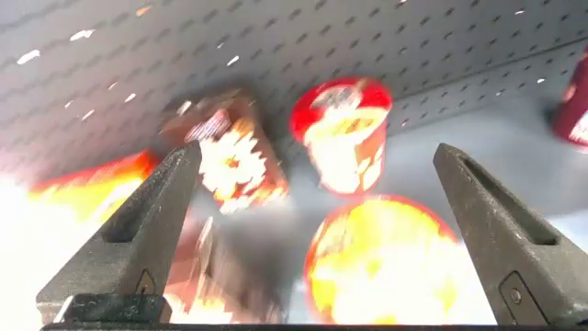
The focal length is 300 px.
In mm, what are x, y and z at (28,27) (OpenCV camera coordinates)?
(-228, -123, 259)

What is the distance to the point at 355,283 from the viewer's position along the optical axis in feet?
0.615

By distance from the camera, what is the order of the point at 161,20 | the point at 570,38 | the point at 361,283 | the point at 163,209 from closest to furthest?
the point at 163,209
the point at 361,283
the point at 161,20
the point at 570,38

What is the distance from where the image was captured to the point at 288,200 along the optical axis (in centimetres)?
38.1

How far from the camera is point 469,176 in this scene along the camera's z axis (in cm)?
9.5

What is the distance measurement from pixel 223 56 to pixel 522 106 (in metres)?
0.365

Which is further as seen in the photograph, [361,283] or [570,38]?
[570,38]

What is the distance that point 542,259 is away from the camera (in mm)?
68

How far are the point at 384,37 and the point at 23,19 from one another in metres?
0.328

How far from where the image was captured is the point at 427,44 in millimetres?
322

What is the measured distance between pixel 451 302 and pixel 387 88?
253mm

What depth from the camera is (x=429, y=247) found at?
192 millimetres

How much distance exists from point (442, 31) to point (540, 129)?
6.52 inches

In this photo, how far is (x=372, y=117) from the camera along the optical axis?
0.289 m

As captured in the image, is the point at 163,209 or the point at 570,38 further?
the point at 570,38

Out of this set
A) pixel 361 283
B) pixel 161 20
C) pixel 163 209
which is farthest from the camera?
pixel 161 20

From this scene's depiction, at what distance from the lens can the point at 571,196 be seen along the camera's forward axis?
0.927 ft

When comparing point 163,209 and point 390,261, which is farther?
point 390,261

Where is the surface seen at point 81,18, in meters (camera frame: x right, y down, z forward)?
(-0.184, -0.131, 0.260)

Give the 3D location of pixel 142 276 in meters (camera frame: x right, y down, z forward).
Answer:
(-0.037, 0.026, 0.074)

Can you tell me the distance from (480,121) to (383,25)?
0.185m

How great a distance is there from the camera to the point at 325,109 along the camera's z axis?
316mm

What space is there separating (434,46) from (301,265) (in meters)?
0.275
